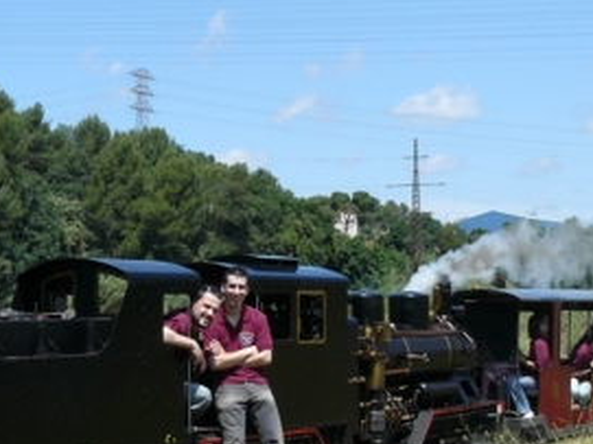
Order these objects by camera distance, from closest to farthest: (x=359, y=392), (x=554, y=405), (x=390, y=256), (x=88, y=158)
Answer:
(x=359, y=392) → (x=554, y=405) → (x=390, y=256) → (x=88, y=158)

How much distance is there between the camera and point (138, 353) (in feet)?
35.2

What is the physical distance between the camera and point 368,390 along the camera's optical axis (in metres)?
14.3

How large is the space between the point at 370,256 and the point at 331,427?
42.8m

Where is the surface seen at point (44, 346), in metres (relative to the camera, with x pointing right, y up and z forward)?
(-1.89, -0.94, 10.16)

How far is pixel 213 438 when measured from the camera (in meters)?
11.4

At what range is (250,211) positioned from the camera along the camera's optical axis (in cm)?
6896

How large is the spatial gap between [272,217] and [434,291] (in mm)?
55604

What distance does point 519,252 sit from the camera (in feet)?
76.8

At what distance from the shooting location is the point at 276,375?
40.3ft

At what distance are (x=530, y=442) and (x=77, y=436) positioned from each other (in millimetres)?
8130

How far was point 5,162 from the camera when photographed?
2471 inches

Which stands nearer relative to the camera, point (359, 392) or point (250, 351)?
point (250, 351)

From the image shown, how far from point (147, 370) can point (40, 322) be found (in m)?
1.07

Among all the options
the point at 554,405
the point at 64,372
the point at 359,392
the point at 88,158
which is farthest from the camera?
the point at 88,158

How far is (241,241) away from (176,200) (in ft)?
14.3

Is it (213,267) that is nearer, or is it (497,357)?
(213,267)

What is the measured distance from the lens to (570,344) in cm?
1809

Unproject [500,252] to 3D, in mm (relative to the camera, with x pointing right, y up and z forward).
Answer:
(3510, -525, 22816)

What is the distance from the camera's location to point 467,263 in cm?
2195

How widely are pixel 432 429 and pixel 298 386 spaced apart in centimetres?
334

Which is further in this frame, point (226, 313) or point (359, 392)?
point (359, 392)

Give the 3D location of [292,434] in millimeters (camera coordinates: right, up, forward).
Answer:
(-43, -2021, 12640)
